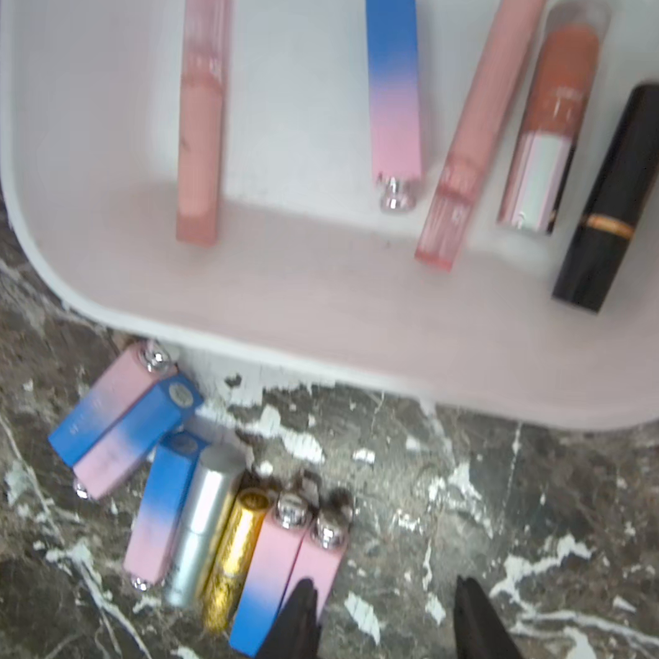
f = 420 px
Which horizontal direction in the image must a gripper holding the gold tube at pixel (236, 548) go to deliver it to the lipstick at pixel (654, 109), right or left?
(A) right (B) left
A
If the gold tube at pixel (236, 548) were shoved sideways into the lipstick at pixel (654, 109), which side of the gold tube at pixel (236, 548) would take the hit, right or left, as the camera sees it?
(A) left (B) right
B
